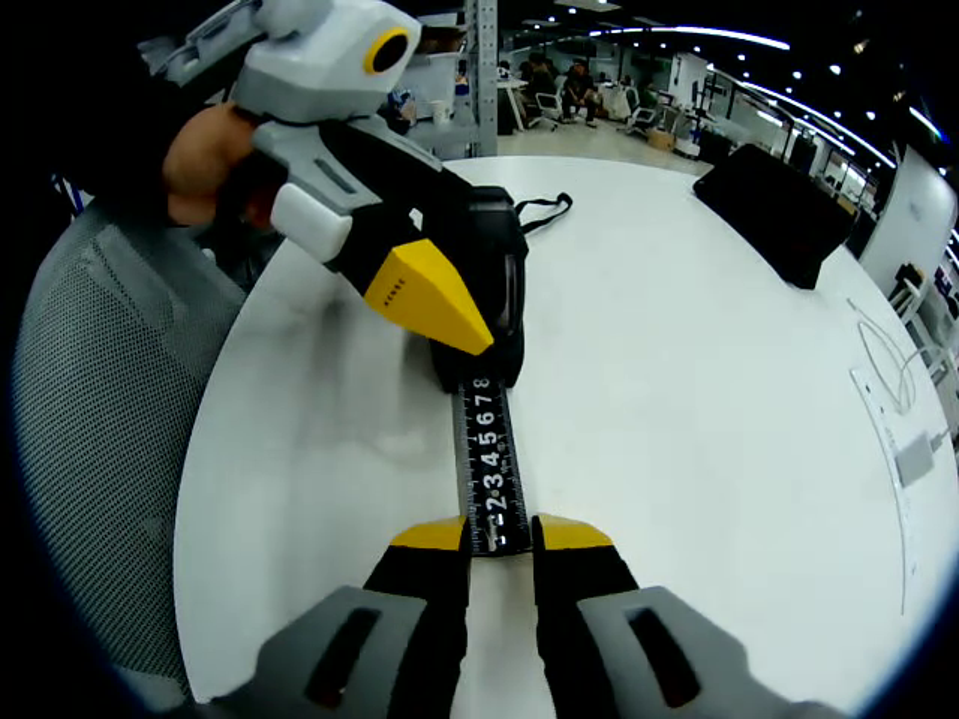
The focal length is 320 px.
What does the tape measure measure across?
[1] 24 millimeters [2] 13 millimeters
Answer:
1
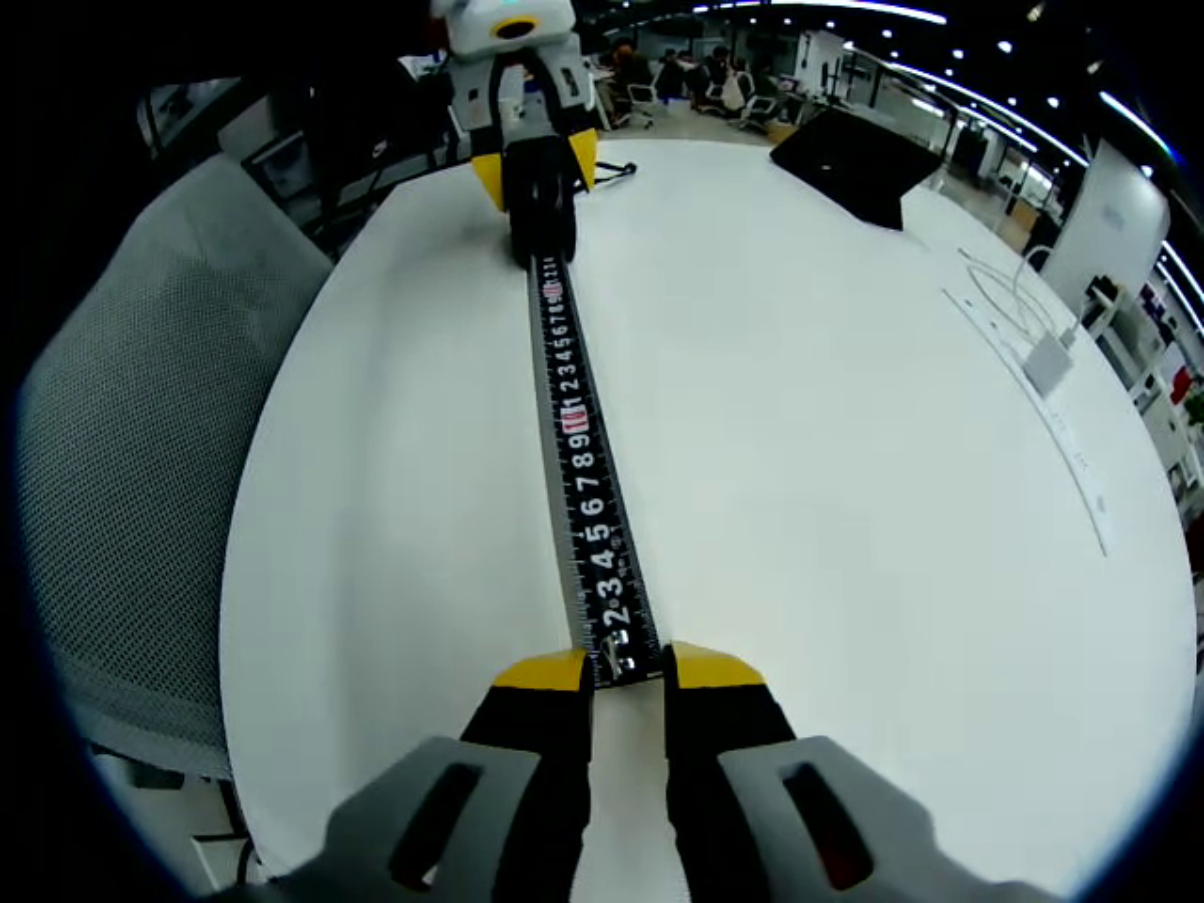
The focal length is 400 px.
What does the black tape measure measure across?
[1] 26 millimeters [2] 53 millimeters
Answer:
1
